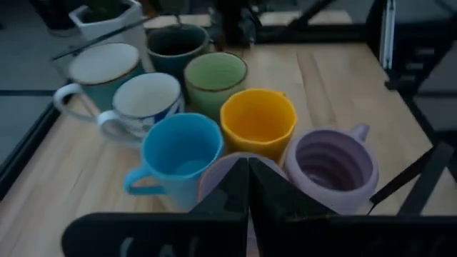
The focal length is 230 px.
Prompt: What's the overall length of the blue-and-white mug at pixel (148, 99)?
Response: 125 mm

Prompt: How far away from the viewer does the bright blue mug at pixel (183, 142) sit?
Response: 311 mm

